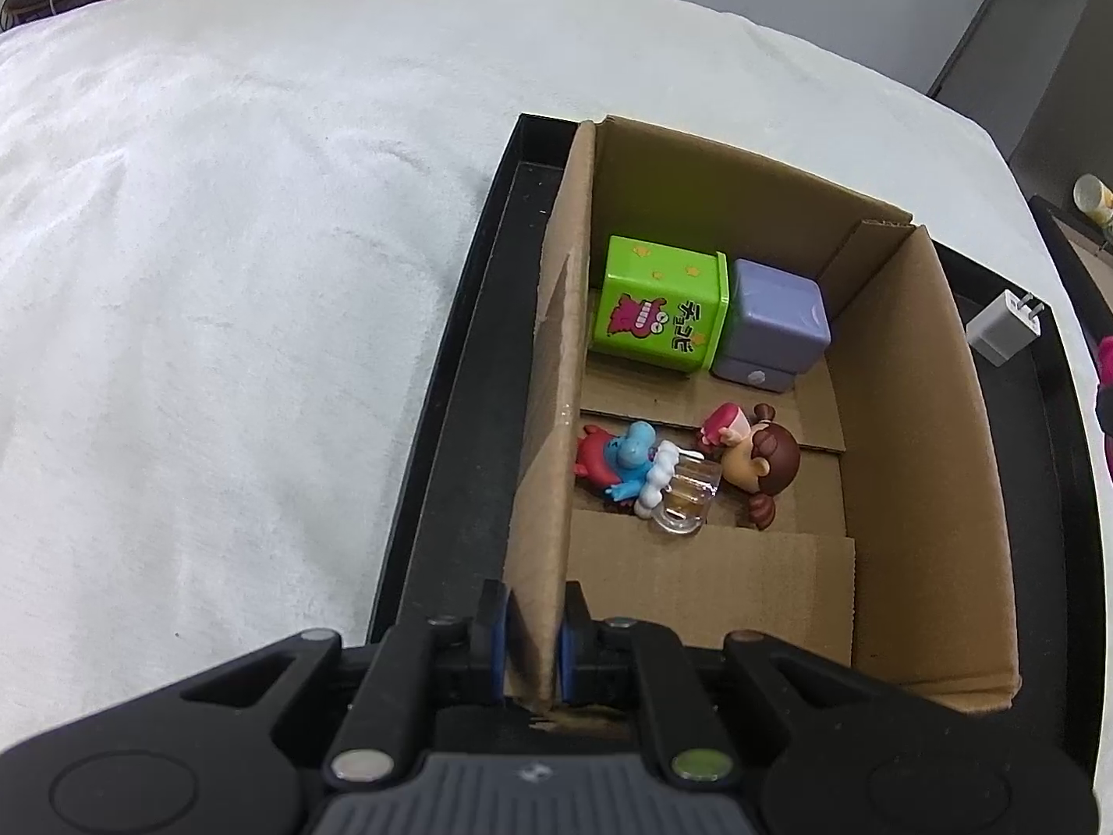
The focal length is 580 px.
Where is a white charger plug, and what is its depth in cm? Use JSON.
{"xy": [1006, 325], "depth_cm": 26.8}
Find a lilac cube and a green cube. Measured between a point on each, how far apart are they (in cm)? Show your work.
Lilac cube: at (776, 332), depth ~ 21.2 cm
Green cube: at (664, 296), depth ~ 20.4 cm
Difference in the image plane ~ 4.9 cm
Depth difference = 21.2 - 20.4 = 0.8 cm
Distance = sqrt(difference in the image plane**2 + depth difference**2) = sqrt(4.9**2 + 0.8**2) = 5.0 cm
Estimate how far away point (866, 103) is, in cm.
41.2
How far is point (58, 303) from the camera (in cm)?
23.6
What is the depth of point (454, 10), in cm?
38.6
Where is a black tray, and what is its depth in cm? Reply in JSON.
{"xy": [447, 543], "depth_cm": 21.2}
